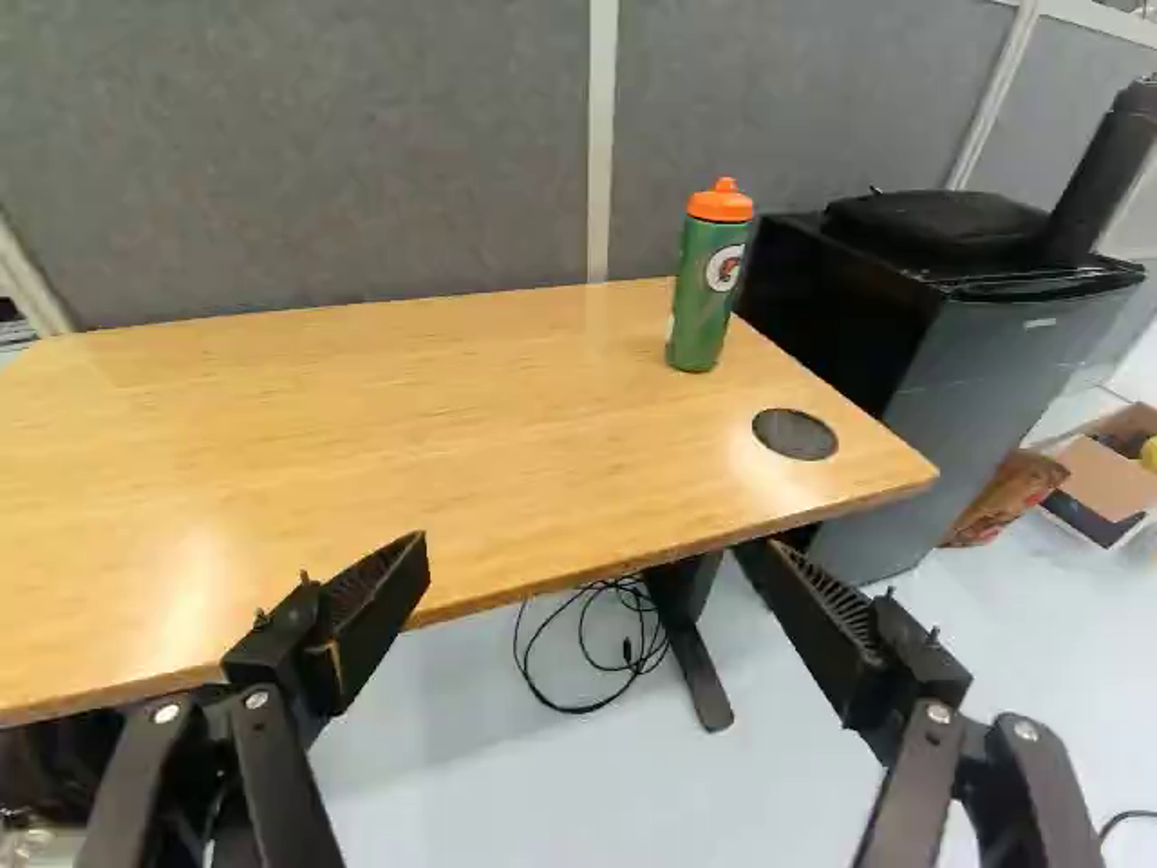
Q: Teleop here, how wide is the green bottle at pixel (720, 212) so I can set the jaws?
A: Around 71 millimeters
Q: What's the distance to the green bottle at pixel (720, 212) from the camera position?
A: Around 459 millimeters
Q: Distance of the round white logo at pixel (725, 261) from the lens?
A: Around 490 millimeters
Q: Length of the straight line joining the round white logo at pixel (725, 261) and the green bottle at pixel (720, 212)?
A: Around 52 millimeters
